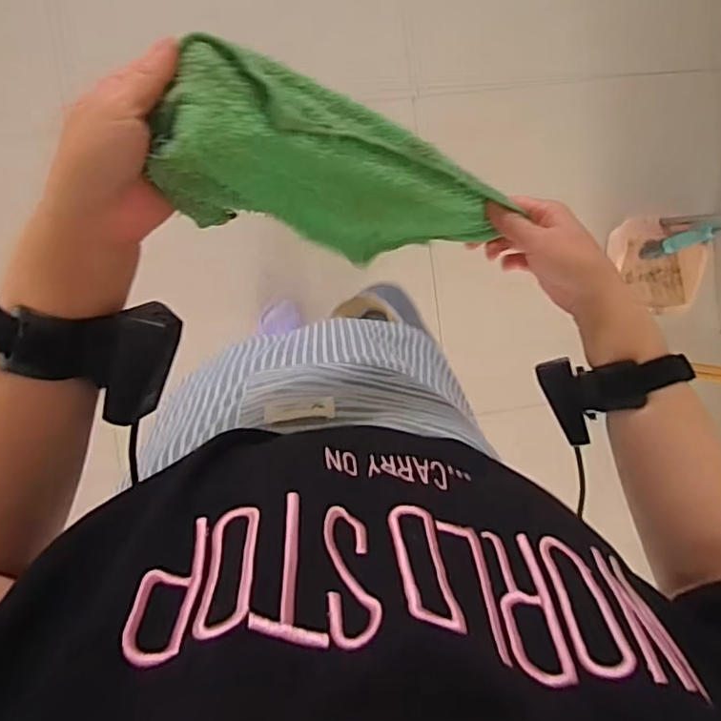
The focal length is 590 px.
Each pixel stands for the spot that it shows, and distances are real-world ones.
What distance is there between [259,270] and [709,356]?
111.7 centimetres

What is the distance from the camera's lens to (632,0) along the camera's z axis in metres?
1.720

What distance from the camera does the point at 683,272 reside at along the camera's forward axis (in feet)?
4.535

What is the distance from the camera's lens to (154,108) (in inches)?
12.54

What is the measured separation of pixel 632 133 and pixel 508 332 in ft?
2.447

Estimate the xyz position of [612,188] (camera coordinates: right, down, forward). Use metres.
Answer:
(0.721, -0.495, 1.631)

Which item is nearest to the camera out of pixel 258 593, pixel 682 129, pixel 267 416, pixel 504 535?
pixel 258 593

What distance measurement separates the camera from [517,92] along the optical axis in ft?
5.822

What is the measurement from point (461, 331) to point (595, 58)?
3.904 feet

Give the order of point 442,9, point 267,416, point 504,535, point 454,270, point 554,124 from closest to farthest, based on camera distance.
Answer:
point 504,535 → point 267,416 → point 454,270 → point 554,124 → point 442,9

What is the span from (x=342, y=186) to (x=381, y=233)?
0.078 m

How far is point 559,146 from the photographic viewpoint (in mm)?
1713

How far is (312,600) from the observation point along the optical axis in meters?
0.259

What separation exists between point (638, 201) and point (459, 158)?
2.082ft

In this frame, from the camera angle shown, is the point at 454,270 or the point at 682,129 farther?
the point at 682,129

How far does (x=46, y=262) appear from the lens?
0.318 meters

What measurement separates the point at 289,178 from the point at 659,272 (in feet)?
4.264

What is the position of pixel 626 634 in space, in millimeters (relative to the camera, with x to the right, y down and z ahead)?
(114, 115, 271)

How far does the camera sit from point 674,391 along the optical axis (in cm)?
43.9

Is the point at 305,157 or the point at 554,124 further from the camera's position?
the point at 554,124

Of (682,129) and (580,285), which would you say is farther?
(682,129)

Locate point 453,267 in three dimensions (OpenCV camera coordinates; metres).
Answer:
(0.213, -0.216, 1.330)

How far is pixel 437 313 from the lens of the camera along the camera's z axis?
137.6cm
